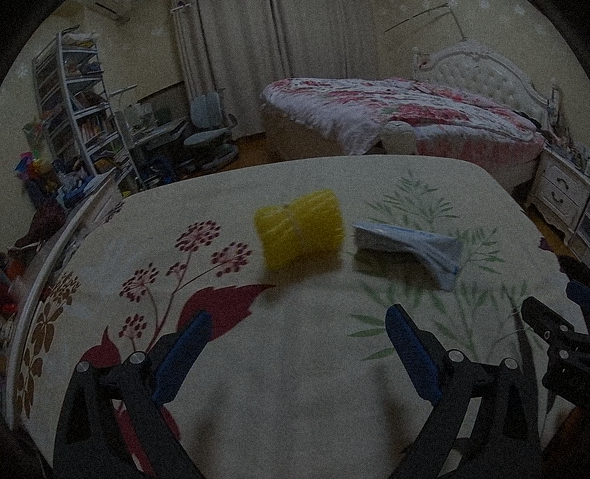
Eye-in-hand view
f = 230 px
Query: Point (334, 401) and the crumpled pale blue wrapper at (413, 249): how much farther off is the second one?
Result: 40 mm
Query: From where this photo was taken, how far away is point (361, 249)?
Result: 185 mm
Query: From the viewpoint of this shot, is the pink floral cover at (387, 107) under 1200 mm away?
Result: Yes
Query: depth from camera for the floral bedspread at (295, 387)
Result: 114 mm
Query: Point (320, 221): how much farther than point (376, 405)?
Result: 61 mm
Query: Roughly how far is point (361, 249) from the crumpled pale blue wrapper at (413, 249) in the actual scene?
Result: 49 mm
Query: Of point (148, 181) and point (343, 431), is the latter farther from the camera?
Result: No
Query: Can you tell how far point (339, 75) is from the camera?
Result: 2216 mm
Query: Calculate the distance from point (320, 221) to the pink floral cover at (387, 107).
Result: 636 mm
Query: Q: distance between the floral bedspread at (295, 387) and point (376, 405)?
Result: 48 mm
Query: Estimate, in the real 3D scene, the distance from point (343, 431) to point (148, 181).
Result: 1815 mm
